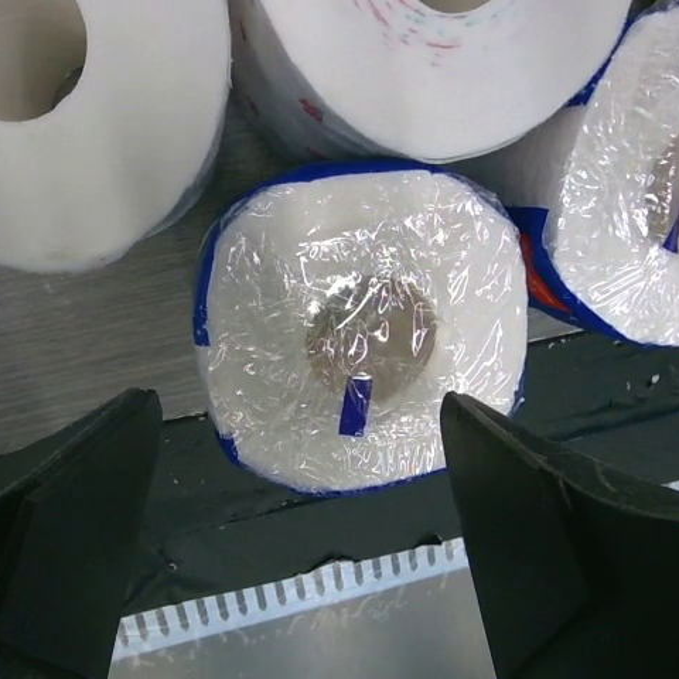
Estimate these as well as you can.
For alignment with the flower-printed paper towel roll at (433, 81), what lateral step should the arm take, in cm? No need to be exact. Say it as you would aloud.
Right four centimetres
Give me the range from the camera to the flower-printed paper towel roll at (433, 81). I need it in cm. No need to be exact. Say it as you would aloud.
Fifteen centimetres
